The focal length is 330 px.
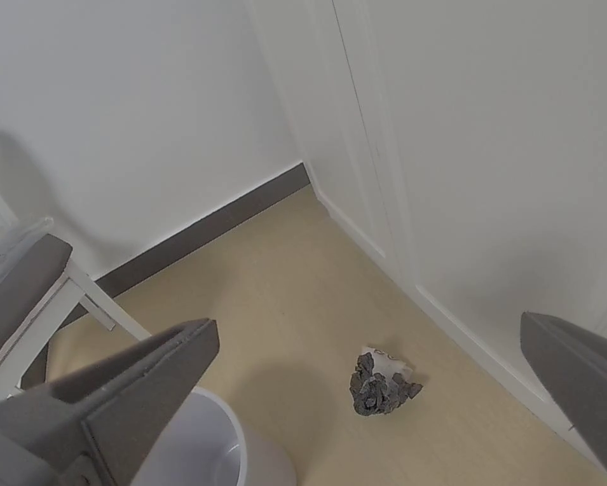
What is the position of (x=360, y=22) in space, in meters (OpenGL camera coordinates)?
(0.052, 0.219, -0.278)

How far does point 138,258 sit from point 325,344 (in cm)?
67.1

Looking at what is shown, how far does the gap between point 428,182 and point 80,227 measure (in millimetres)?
991

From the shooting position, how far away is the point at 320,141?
25.14 inches

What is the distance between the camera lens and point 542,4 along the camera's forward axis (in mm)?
115

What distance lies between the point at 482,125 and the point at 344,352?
605 millimetres

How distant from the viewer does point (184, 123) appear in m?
0.875

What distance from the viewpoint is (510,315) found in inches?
13.88

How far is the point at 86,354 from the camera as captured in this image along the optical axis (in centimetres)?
95.7

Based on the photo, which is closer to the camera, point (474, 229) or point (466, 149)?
point (466, 149)

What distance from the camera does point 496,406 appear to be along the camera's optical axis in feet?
1.748

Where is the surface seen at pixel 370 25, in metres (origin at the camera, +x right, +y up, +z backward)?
(0.061, 0.210, -0.270)

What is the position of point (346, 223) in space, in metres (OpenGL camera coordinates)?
(0.106, 0.046, -0.818)

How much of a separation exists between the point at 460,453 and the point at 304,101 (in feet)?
2.315

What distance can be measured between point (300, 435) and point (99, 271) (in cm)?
79.8

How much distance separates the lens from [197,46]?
0.760 metres

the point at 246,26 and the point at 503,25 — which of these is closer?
the point at 503,25

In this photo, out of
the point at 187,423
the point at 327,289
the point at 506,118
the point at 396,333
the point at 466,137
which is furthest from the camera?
the point at 327,289

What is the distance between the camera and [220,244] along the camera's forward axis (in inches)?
43.66

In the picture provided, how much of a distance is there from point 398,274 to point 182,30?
31.20 inches

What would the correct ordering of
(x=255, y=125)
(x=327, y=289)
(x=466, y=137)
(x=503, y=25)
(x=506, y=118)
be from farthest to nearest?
(x=255, y=125), (x=327, y=289), (x=466, y=137), (x=506, y=118), (x=503, y=25)

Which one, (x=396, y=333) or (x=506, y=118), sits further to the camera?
(x=396, y=333)

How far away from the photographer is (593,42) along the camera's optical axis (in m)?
0.104
